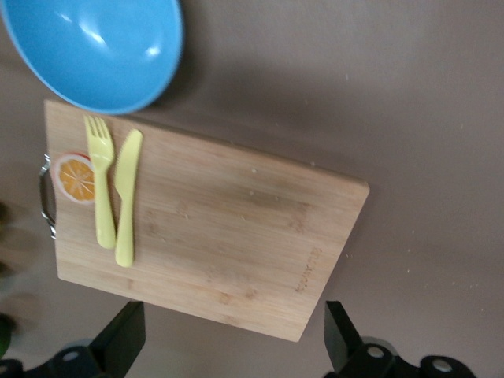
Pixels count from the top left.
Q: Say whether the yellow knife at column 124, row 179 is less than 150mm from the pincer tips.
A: no
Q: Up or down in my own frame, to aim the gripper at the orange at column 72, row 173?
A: up
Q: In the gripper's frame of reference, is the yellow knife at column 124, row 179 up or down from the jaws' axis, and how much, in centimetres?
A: up 6.2cm
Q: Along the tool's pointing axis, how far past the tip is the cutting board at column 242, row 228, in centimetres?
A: 17.0cm
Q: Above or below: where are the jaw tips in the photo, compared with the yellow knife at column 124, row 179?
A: below
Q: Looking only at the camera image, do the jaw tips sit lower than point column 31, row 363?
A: no
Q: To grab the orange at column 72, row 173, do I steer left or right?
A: left
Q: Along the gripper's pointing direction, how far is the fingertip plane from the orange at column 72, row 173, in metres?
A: 0.164m
